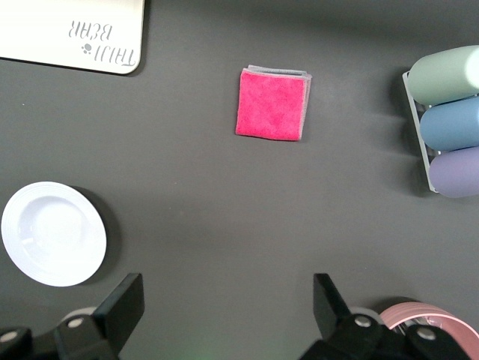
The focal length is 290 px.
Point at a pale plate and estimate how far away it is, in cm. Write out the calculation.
Position in the image: (52, 234)
Opposite edges: (13, 194), (93, 274)
Span in pixels = √((93 - 13)² + (274 - 194)²) = 113 px
True span ≈ 22.5 cm
Depth = focal length × true span / span in pixels = 290 × 22.5 / 113 = 57.7 cm
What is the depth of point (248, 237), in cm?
57.8
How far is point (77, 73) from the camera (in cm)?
55.2
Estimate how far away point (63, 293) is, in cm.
63.4
